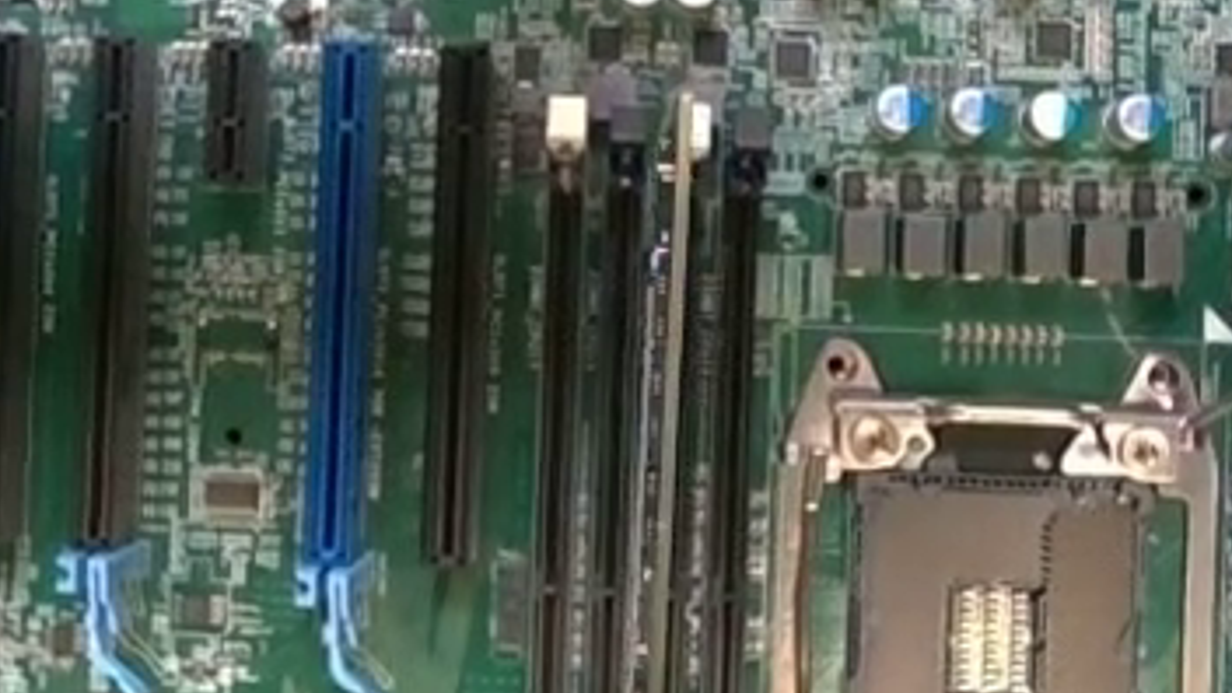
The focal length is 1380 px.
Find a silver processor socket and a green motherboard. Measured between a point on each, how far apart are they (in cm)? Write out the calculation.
Silver processor socket: at (999, 607), depth ≈ 24.2 cm
Green motherboard: at (229, 432), depth ≈ 24.8 cm
Offset across the image ≈ 14.0 cm
Depth offset = 24.8 - 24.2 = 0.6 cm
Distance = √(offset across the image² + depth offset²) = √(14.0² + 0.6²) = 14.0 cm
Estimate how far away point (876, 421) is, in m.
0.241
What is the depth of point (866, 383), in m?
0.245
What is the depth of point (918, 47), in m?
0.247
